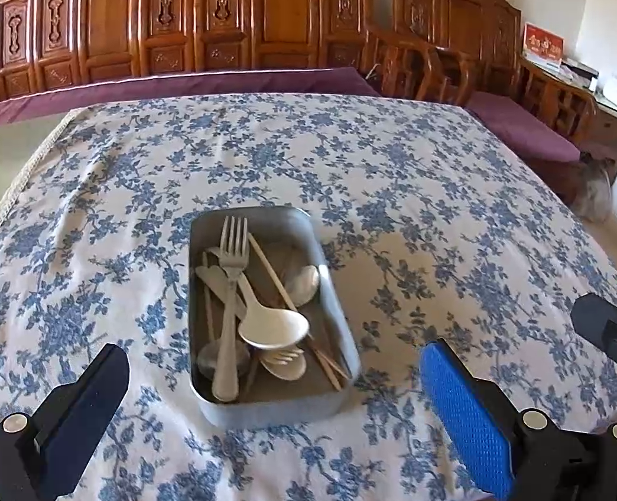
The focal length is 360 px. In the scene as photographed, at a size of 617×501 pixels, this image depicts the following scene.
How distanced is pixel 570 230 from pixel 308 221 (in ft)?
1.59

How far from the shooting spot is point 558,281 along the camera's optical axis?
0.42 meters

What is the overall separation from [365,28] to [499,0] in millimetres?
738

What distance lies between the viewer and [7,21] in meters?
0.91

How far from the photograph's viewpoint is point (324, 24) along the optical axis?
1232 mm

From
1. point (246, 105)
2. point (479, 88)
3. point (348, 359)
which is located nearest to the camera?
point (348, 359)

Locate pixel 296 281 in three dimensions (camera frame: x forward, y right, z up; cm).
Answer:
(35.1, -1.2, -3.0)

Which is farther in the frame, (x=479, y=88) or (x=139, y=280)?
(x=479, y=88)

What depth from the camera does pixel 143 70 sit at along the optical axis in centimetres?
119.0

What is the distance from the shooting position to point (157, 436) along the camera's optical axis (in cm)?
24.0

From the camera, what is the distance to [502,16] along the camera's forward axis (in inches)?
50.62

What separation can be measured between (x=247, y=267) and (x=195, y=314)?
0.295 ft

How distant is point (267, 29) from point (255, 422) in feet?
4.53

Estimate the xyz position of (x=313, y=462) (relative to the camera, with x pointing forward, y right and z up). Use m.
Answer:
(0.244, 0.007, -0.162)

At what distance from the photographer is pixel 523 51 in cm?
138.9

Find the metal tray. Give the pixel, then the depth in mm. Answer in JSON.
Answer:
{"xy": [338, 314], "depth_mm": 295}

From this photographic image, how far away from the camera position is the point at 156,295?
0.34 meters

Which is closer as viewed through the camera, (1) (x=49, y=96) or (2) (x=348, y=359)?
(2) (x=348, y=359)
